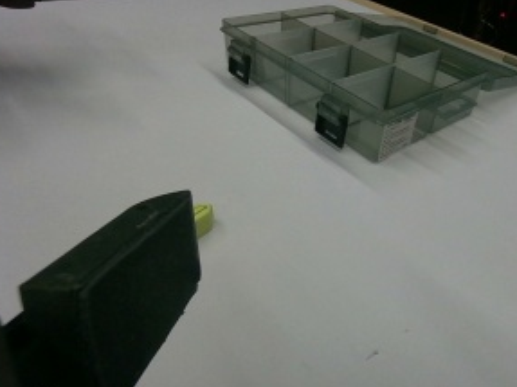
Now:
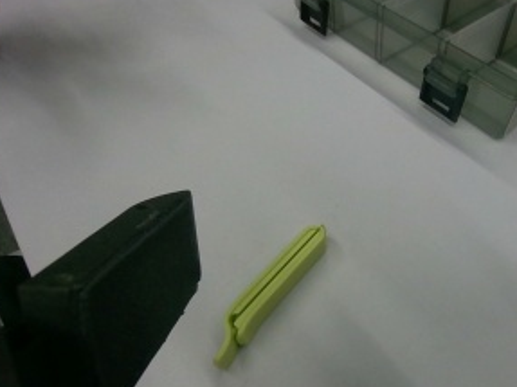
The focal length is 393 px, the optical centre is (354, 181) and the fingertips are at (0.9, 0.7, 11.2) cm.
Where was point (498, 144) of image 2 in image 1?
[375, 166]
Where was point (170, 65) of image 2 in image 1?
[107, 94]
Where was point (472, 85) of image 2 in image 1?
[351, 115]
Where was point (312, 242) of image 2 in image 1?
[198, 214]
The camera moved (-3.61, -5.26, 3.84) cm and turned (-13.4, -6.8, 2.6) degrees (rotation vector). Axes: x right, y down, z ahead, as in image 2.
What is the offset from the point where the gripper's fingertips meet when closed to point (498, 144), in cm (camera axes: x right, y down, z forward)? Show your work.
Match in image 1: (375, 166)
Lens distortion: small
With the camera's turn undone = (375, 166) rotated by (13.4, 6.8, -2.6) degrees = (421, 68)
Disparity in x = 421 - 498 = -77 px
Pixels from centre = 421 - 354 = 67 px
Depth = (focal length * move right - pixels from centre * move ahead) / disparity = (393 * (-3.61) - 67 * 3.84) / (-77) = (-1418.73 - 257.28) / (-77) = -1676.01 / (-77) = 21.8 cm
Right of the camera = (x - centre x) * depth / focal length = (498 - 354) * 21.8 / 393 = 8.0 cm
Down from the camera = (y - centre y) * depth / focal length = (144 - 181) * 21.8 / 393 = -2.1 cm
Offset = (right, down, depth) - fingertips = (8.0, -2.1, 21.8) - (0.9, 0.7, 11.2) = (7.1, -2.8, 10.6) cm
Would the fingertips close on that exact spot? no
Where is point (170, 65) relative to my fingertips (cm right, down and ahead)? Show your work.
Match in image 1: (107, 94)
Lens distortion: small
With the camera's turn undone = (107, 94) rotated by (13.4, 6.8, -2.6) degrees = (146, 11)
Disparity in y = 11 - 65 = -54 px
Pixels from centre = 11 - 181 = -170 px
Depth = (focal length * move down - pixels from centre * move ahead) / disparity = (393 * (-5.26) - (-170) * 3.84) / (-54) = (-2067.18 - (-652.8)) / (-54) = -1414.38 / (-54) = 26.2 cm
Right of the camera = (x - centre x) * depth / focal length = (170 - 354) * 26.2 / 393 = -12.3 cm
Down from the camera = (y - centre y) * depth / focal length = (65 - 181) * 26.2 / 393 = -7.7 cm
Offset = (right, down, depth) - fingertips = (-12.3, -7.7, 26.2) - (0.9, 0.7, 11.2) = (-13.2, -8.4, 15.0) cm
Would the fingertips close on that exact spot? no
